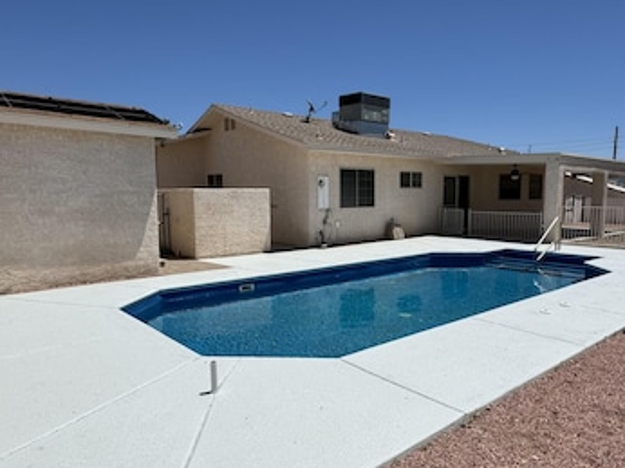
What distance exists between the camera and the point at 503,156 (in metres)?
16.2

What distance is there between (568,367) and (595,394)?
0.68 m

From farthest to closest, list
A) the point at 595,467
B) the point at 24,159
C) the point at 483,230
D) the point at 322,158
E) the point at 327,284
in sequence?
the point at 483,230, the point at 322,158, the point at 327,284, the point at 24,159, the point at 595,467

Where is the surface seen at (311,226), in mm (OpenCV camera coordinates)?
(19, -216, 15163)

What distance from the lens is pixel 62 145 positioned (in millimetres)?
9726

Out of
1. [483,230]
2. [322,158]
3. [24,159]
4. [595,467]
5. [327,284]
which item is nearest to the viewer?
[595,467]

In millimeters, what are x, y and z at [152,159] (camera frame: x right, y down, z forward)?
(-3532, -1642, 10810)

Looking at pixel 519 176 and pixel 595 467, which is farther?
pixel 519 176

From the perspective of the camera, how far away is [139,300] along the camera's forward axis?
8574mm

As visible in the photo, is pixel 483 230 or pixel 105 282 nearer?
pixel 105 282

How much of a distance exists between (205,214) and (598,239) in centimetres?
1334

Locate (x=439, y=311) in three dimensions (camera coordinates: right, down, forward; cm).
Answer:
(247, 150, 899)

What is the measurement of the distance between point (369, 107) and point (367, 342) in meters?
14.7

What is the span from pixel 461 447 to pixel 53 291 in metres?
8.51

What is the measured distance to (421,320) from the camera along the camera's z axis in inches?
330

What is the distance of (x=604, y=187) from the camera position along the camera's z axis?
17775 mm

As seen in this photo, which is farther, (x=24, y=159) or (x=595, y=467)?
(x=24, y=159)

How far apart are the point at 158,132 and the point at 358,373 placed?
776 cm

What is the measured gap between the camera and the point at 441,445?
140 inches

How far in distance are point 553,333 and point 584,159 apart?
12.3 metres

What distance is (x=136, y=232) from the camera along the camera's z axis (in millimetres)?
10759

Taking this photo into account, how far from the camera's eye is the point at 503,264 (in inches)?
537

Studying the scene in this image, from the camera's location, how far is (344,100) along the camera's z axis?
66.8 feet
